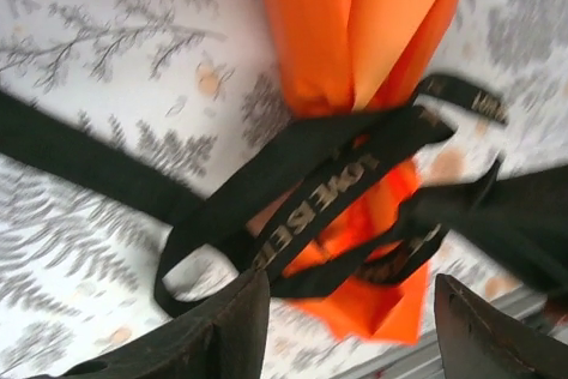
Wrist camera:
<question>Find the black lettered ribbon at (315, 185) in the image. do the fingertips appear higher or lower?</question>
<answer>Lower</answer>
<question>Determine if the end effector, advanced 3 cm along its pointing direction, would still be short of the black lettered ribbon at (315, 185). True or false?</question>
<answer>True</answer>
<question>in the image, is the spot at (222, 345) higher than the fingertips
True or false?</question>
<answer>False</answer>
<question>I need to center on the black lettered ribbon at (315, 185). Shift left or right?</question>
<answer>Left</answer>
